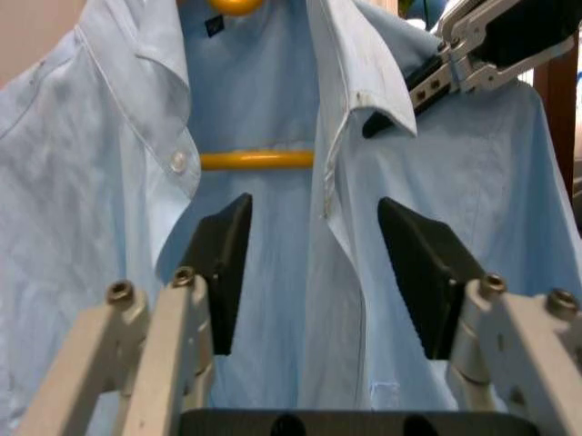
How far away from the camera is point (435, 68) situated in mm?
212

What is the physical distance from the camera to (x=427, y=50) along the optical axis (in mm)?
220

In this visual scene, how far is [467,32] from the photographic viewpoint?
19.0 cm

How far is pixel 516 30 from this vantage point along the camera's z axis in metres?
0.184
